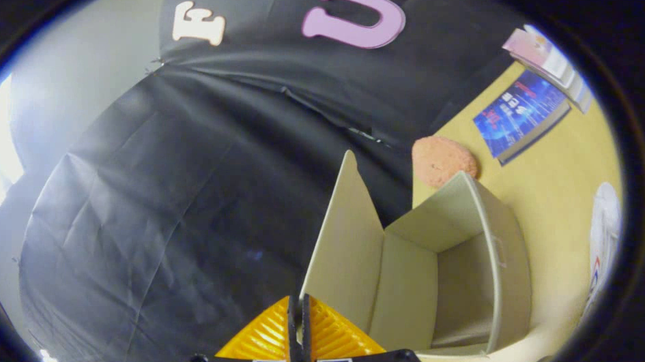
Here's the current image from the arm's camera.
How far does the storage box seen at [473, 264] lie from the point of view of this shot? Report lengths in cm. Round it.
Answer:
30 centimeters
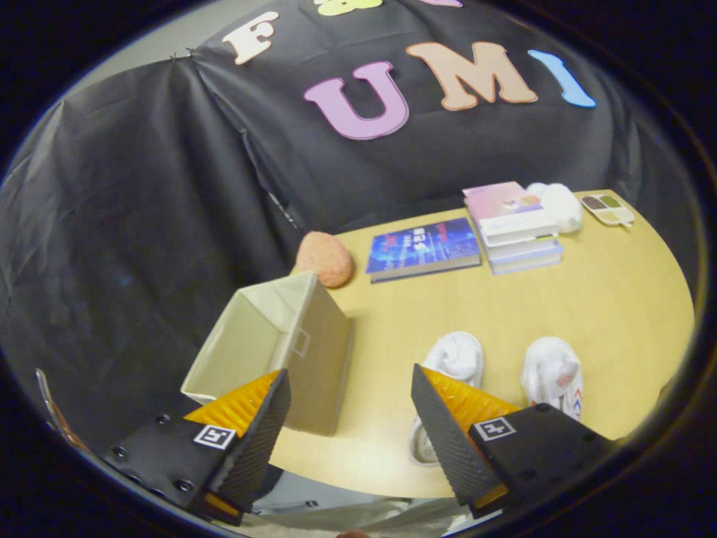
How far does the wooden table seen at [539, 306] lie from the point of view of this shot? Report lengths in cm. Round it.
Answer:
33 centimeters
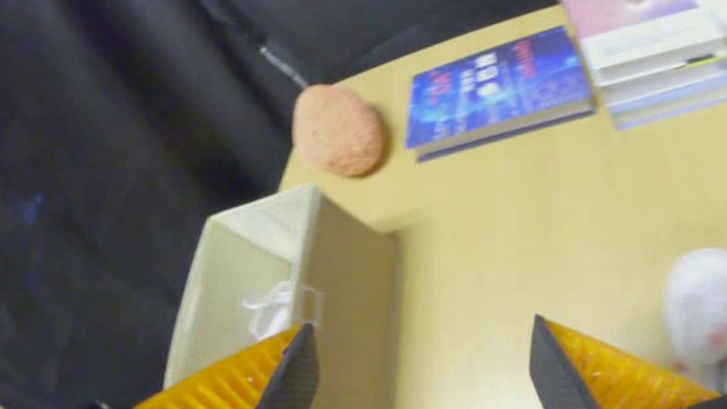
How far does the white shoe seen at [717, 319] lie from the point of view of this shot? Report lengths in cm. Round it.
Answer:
24 centimeters
